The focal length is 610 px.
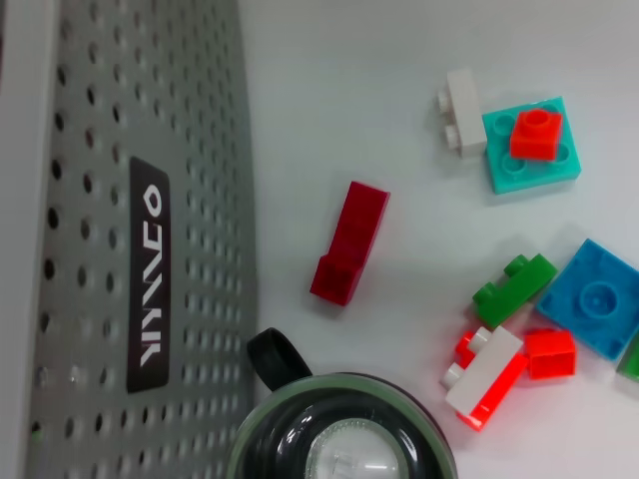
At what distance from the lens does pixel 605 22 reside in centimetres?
24.8

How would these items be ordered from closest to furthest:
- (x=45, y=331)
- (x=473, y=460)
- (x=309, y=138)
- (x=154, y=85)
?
(x=45, y=331), (x=154, y=85), (x=473, y=460), (x=309, y=138)

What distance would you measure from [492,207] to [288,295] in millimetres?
91

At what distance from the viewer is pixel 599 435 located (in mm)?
222

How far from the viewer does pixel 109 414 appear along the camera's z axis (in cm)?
13.7

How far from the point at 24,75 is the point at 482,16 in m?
0.204

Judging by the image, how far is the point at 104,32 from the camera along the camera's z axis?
14.5cm

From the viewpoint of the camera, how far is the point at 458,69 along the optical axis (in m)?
0.257

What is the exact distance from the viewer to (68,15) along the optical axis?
13.0 centimetres

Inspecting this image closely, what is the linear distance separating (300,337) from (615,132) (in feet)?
0.488

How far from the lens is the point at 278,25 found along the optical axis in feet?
0.911

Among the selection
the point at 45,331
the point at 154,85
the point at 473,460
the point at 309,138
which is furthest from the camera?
the point at 309,138

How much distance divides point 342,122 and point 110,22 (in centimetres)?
13.1

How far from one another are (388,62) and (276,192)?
0.074 meters

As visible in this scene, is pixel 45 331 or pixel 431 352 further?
pixel 431 352

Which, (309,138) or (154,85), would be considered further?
(309,138)

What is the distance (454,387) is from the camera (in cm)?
20.9

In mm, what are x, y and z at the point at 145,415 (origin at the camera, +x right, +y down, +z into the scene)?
(-42, 43, 152)

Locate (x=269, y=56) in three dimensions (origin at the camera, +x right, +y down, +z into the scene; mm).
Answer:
(-20, -85, 276)

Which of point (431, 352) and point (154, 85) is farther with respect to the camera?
point (431, 352)

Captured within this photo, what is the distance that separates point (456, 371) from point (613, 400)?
6.1 centimetres

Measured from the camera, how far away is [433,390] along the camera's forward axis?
0.778 feet

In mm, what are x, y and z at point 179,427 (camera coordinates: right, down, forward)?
(-37, 51, 170)
